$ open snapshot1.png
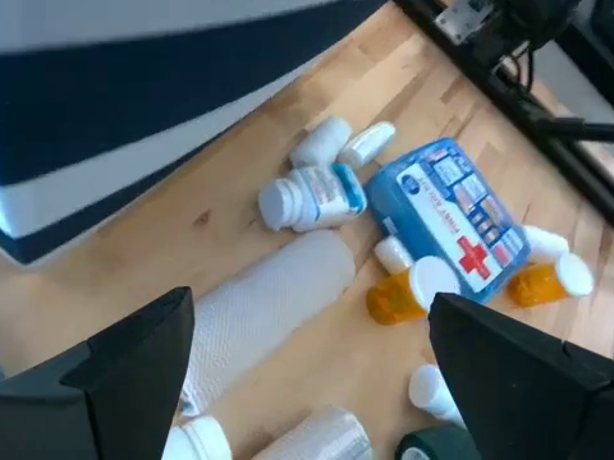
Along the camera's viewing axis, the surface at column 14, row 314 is 9.4 in out.
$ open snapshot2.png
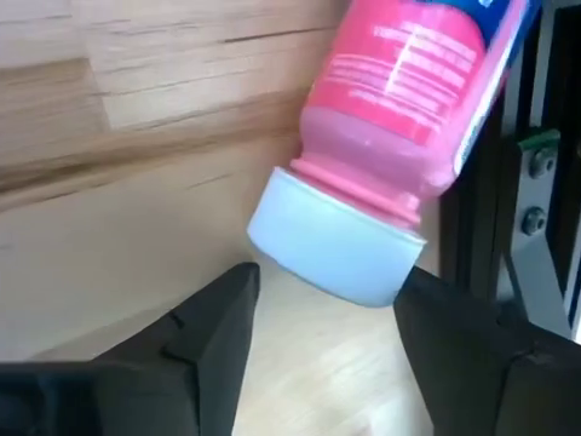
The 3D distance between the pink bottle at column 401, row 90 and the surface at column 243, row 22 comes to 1.6 in.
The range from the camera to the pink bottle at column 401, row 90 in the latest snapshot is 3.0 in.
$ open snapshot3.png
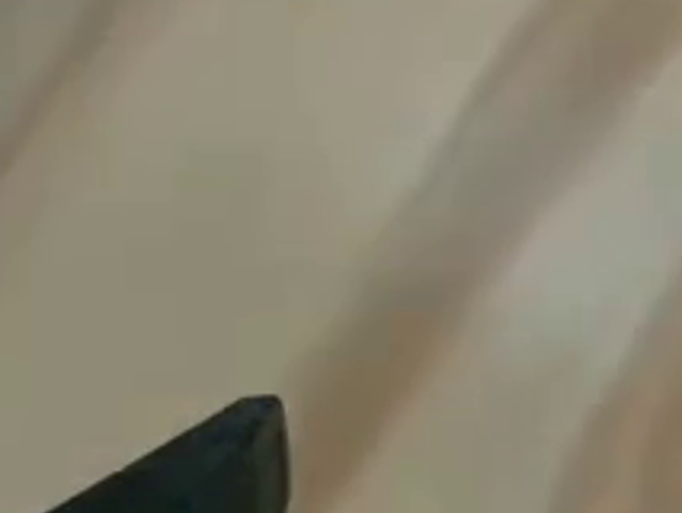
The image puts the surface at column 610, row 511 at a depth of 6.8 in.
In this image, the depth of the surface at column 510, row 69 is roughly 6.8 in.
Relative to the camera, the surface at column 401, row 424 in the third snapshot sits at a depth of 6.8 in.
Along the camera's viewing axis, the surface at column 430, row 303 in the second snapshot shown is 3.2 in out.
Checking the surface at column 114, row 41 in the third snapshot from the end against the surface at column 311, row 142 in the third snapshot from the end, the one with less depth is the surface at column 114, row 41 in the third snapshot from the end.
